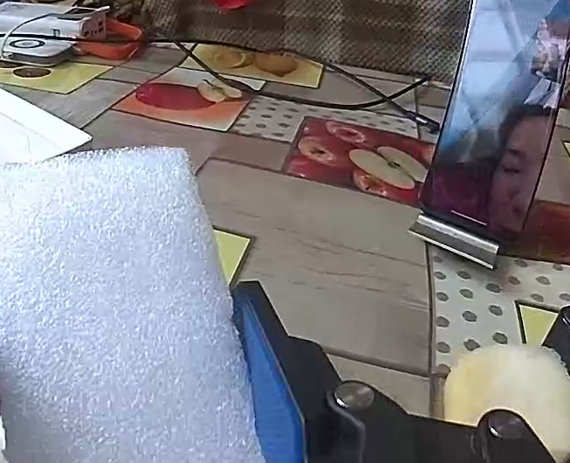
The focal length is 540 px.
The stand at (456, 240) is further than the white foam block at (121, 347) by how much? 21.7cm.
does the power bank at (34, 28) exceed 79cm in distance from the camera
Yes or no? No.
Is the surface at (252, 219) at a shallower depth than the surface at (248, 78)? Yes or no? Yes.
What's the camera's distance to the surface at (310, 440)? 8.0cm.
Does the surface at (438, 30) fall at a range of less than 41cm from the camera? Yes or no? No.
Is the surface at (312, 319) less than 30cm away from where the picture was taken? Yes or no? Yes.
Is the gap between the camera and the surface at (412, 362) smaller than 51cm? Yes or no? Yes.
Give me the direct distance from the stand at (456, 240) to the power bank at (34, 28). 50.8cm.
